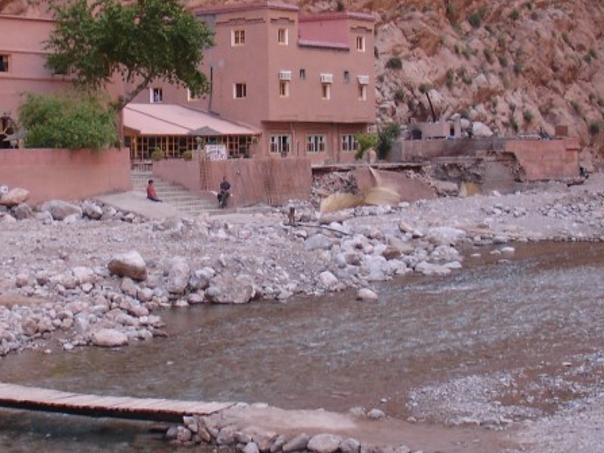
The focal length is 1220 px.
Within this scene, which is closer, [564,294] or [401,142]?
[564,294]

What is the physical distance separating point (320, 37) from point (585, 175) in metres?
14.2

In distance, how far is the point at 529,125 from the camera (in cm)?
6359

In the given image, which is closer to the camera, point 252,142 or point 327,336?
point 327,336

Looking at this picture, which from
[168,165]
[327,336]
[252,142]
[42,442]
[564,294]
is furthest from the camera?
[252,142]

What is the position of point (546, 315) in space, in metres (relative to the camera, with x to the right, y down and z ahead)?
(4.39, 1.60, 22.45)

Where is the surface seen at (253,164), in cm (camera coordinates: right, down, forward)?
(-168, -214, 4168)

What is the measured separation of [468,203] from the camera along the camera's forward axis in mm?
45636

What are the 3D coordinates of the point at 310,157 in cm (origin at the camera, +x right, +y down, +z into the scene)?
(29, -257, 4545)

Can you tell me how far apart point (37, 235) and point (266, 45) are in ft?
71.7

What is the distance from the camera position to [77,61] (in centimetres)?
4044

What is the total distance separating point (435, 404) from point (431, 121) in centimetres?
4485

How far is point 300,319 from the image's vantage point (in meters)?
22.1

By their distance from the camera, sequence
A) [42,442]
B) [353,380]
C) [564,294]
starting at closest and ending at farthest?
[42,442]
[353,380]
[564,294]

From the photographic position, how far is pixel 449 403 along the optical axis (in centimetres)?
1488

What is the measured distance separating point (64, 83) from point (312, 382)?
28.0 m

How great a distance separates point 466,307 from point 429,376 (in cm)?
700

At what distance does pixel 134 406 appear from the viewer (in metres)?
13.6

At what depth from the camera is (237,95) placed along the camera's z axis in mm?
49646

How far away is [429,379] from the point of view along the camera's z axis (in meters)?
16.5

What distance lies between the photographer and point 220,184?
40237 millimetres

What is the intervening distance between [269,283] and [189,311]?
3.03 meters

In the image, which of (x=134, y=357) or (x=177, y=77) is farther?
(x=177, y=77)
